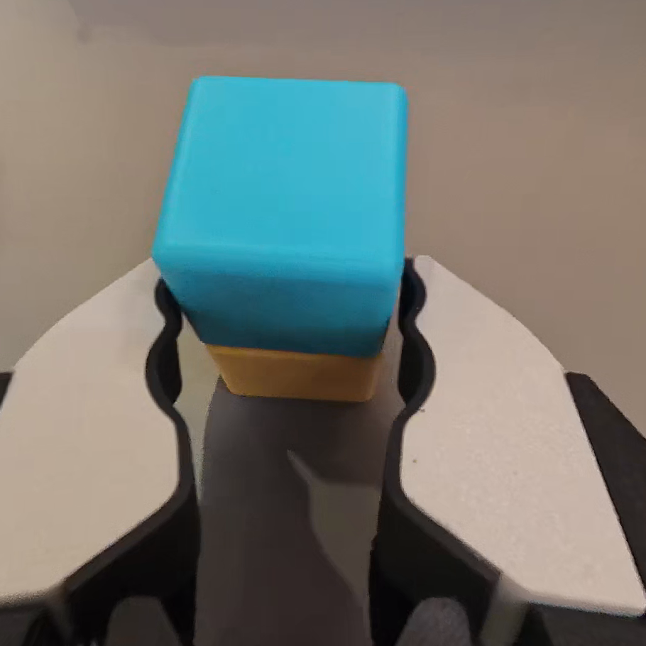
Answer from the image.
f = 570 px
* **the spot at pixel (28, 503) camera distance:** 3 in
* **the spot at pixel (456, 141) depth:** 8 in
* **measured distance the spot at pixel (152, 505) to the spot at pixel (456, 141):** 7 in
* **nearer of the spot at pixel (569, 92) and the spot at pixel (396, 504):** The spot at pixel (396, 504)
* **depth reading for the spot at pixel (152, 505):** 3 in
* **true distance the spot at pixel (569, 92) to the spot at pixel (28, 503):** 9 in
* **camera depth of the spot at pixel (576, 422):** 3 in
